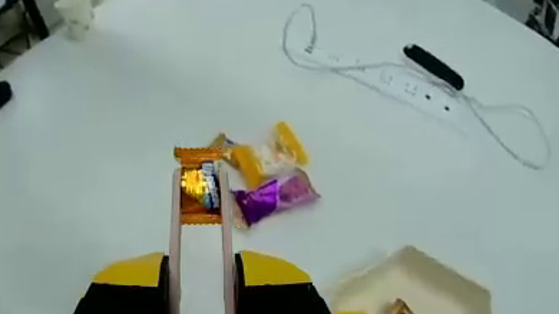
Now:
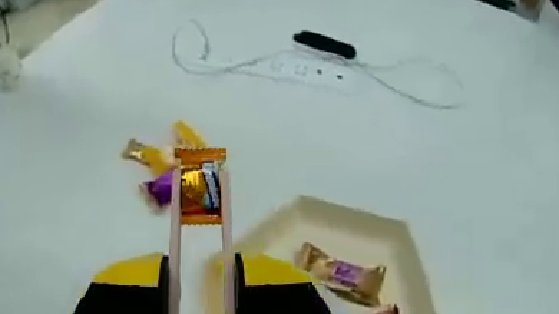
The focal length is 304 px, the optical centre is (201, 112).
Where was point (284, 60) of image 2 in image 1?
[393, 74]
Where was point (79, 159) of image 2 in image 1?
[152, 141]
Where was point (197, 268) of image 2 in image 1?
hidden
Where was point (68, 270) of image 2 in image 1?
hidden
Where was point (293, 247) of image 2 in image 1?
[384, 300]
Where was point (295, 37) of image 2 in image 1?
[406, 51]
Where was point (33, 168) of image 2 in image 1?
[93, 139]
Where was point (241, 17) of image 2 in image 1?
[347, 12]
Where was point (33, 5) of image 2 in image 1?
out of view
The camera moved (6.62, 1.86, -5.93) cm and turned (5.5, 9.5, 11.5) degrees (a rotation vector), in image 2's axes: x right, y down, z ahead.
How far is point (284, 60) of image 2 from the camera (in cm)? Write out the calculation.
Same point in image 1: (393, 74)
Lens distortion: too large to triangulate
Estimated depth ≈ 48.7 cm
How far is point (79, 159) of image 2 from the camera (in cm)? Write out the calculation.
Same point in image 1: (152, 141)
Lens distortion: too large to triangulate
Estimated depth ≈ 39.6 cm
